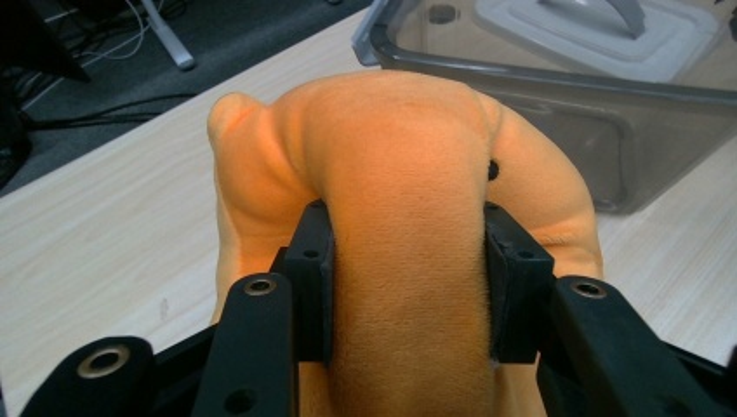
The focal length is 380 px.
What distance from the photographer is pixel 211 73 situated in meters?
1.531

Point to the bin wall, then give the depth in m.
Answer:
[607,120], 0.226 m

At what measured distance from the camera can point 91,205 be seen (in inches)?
13.71

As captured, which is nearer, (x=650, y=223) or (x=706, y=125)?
(x=706, y=125)

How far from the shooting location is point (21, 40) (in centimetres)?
125.6

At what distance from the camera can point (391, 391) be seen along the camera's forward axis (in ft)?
0.264

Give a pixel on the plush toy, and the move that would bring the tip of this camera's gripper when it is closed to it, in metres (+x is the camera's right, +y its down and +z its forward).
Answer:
(398,174), offset (-0.004, -0.014, -0.028)

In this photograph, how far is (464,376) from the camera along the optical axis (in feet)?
0.265

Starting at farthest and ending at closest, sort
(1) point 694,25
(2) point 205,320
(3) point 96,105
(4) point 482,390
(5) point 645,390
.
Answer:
(3) point 96,105
(1) point 694,25
(2) point 205,320
(4) point 482,390
(5) point 645,390

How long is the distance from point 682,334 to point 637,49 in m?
0.311

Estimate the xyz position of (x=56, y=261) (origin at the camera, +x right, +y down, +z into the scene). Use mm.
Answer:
(-262, 46, 315)

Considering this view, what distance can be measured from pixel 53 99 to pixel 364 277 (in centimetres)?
197.8

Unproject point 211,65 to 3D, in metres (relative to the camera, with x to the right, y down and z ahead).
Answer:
(-0.650, -0.596, 1.564)

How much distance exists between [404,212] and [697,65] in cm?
47.7

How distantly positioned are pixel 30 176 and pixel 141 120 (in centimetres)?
39.6

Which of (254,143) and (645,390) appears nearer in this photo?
(645,390)

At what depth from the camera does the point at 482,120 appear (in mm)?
100

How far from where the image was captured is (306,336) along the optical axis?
0.077m

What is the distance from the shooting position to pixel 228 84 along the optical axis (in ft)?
1.444
